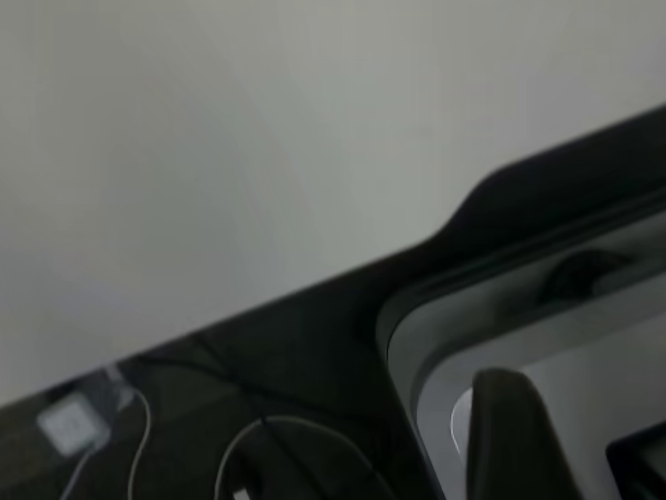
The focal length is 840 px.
checking depth order, the spot at pixel column 263, row 346 or the grey base plate @ column 593, row 353 nearer the camera? grey base plate @ column 593, row 353
Tell me how far into the scene the spot at pixel column 292, row 404 sits, measured from the camera. Use feet. 5.3
distance from camera to the spot at pixel column 490, row 318, in feet? 3.6
Please determine how far apart the spot at pixel column 263, row 346 and the grey base plate @ column 593, row 353 are. Use feet. 2.8
